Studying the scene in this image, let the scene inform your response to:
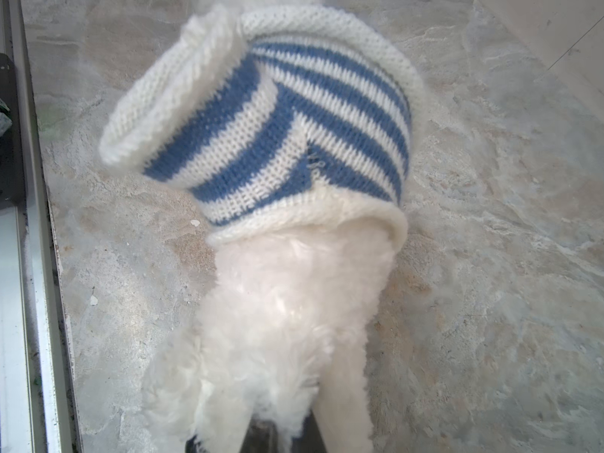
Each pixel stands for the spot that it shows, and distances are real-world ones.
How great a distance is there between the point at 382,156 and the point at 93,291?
10.15 inches

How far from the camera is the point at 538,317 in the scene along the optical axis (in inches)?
10.98

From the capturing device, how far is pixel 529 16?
492mm

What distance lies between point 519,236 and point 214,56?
1.201ft

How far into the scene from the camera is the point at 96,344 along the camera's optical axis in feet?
0.638

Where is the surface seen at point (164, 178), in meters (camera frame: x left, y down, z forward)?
(0.046, -0.015, 0.081)

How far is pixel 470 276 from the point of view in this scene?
283 millimetres

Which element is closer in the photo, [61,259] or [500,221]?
[61,259]

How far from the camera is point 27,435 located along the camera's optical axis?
16.2 centimetres

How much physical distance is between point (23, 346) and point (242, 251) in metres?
0.244

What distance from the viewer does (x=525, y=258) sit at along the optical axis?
305 mm

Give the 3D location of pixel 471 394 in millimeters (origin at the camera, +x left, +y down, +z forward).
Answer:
(-150, 141, 236)

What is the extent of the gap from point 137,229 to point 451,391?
327 mm

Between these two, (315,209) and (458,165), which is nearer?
(315,209)

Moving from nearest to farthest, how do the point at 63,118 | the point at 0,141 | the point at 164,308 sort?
the point at 164,308, the point at 0,141, the point at 63,118

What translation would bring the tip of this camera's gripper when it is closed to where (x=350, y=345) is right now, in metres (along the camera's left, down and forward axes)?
(-0.028, -0.015, 0.004)

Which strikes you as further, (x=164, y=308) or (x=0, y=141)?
(x=0, y=141)

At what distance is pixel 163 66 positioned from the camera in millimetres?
79

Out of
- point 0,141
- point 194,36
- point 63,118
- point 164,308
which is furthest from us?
point 63,118

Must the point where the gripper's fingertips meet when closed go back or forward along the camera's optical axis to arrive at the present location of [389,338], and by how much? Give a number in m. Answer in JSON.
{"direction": "forward", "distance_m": 0.152}

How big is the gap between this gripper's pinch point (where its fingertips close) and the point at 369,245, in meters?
0.062

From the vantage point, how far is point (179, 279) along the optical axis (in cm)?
22.8

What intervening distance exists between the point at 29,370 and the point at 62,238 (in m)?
0.109

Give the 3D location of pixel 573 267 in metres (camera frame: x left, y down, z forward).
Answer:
(-0.295, 0.043, 0.311)

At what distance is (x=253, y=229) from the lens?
0.289ft

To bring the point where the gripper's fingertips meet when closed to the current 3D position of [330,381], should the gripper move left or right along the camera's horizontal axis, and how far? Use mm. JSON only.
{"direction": "right", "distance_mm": 21}

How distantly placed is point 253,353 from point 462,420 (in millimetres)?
241
